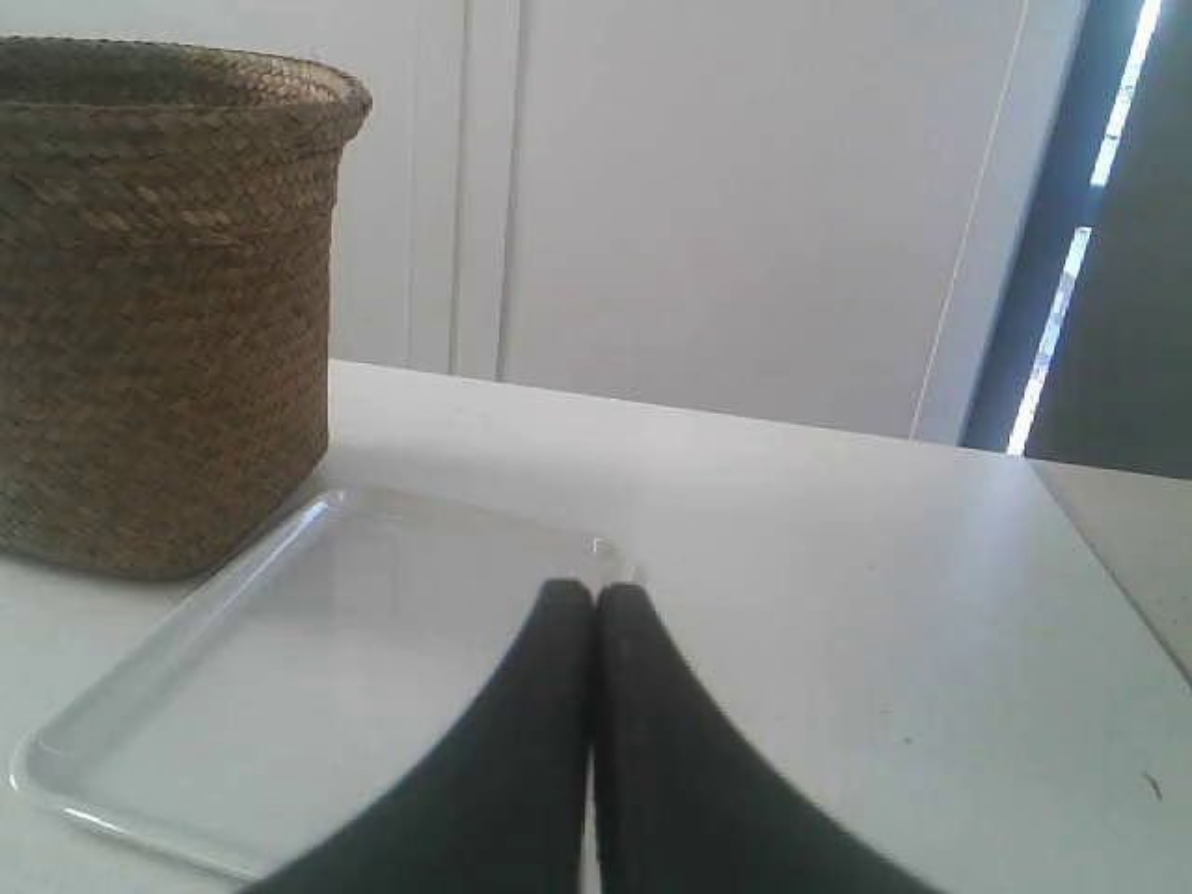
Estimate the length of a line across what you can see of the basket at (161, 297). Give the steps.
Actual size ≈ 30.0 cm
Edge pixels: (186, 47), (186, 578)
Size in the image = 578 - 47 = 531 px
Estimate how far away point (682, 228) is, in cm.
85.2
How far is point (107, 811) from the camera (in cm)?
33.4
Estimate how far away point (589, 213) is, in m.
0.86
